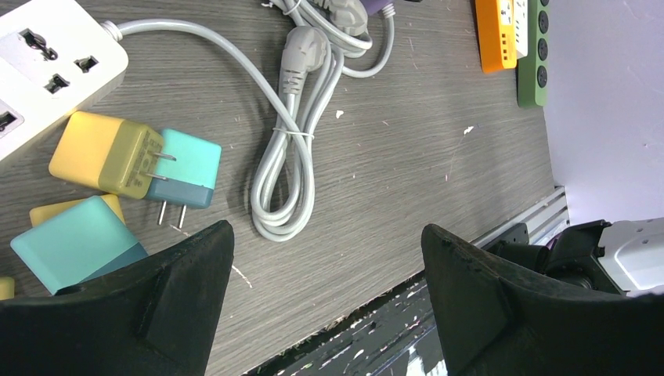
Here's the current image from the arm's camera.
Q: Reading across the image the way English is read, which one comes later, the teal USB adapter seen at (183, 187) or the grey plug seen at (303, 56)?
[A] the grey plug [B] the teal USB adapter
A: A
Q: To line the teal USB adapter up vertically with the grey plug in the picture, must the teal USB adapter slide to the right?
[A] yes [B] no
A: A
